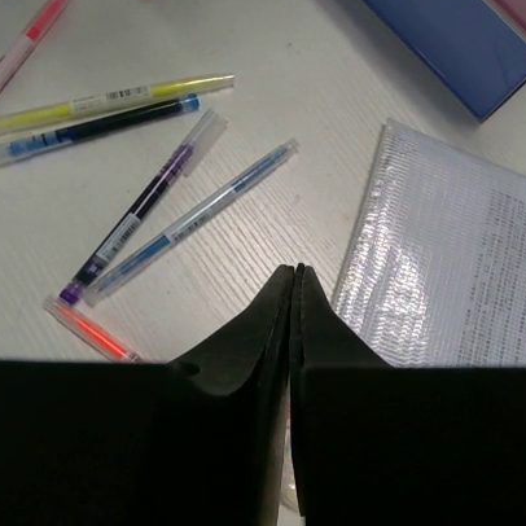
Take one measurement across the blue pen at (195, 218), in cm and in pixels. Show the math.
Actual size ≈ 15.3 cm
Edges: (86, 300), (296, 143)
Size in pixels = √((296 - 86)² + (300 - 143)²) = 262 px
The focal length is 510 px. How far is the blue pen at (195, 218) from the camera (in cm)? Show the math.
Distance = focal length · actual size / size in pixels = 510 · 15.3 / 262 = 29.8 cm
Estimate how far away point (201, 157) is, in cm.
31.3
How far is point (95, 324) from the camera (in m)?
0.271
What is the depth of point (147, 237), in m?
0.291
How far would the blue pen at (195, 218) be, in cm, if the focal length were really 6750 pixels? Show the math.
Distance = focal length · actual size / size in pixels = 6750 · 15.3 / 262 = 394.2 cm
